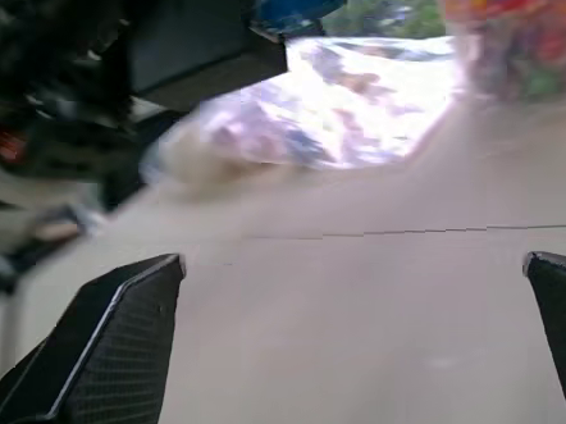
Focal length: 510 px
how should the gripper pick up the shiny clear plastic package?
pinch it gently so the thin plastic doesn't tear or slip.
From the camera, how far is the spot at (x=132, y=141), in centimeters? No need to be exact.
The depth is 16 cm.
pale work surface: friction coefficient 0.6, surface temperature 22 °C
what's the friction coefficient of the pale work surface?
0.6
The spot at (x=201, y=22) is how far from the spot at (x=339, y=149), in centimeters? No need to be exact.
36 cm or so.
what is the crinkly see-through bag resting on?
the pale tabletop
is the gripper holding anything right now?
no, its jaws are empty
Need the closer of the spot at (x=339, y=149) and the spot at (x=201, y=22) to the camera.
Going with the spot at (x=201, y=22).
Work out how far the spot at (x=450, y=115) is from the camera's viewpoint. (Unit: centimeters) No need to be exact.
Depth: 45 cm.
